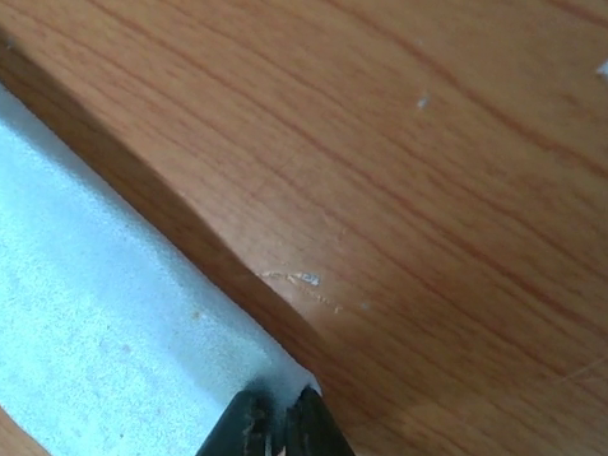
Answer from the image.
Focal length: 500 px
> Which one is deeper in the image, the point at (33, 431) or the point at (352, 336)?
the point at (33, 431)
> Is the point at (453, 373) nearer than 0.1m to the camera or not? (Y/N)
Y
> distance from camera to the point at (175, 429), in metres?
0.104m
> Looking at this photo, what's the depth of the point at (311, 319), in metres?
0.091m
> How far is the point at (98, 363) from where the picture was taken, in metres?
0.106m
